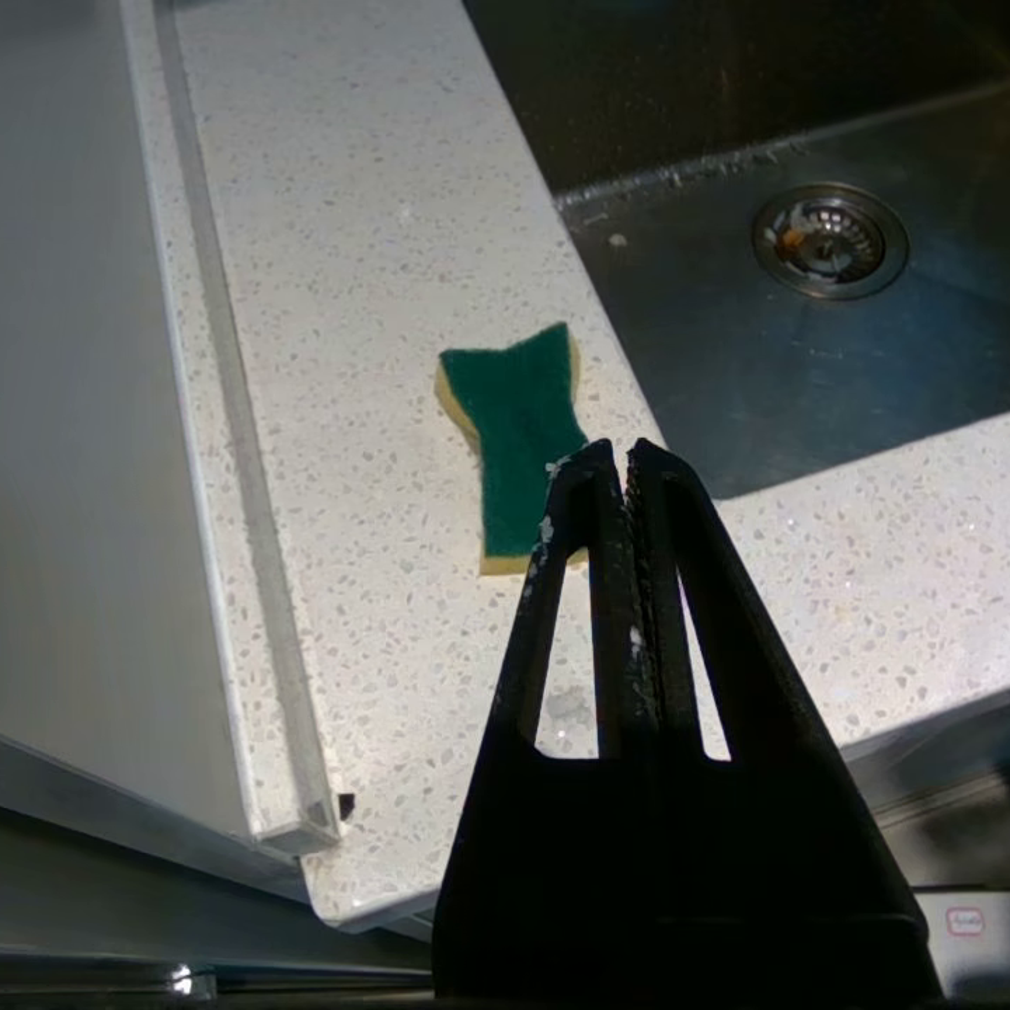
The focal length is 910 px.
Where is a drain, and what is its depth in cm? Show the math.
Pixel: (832, 247)
Edges: (753, 241), (908, 241)
Span in the image = 908 - 753 = 155 px
Actual span ≈ 9.4 cm
Distance = focal length × actual span / span in the image = 910 × 9.4 / 155 = 55.2 cm
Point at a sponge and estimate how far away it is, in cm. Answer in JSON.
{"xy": [502, 387], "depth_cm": 35.7}
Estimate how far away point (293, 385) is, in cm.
38.4
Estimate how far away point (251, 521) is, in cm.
31.7
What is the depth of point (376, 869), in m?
0.295
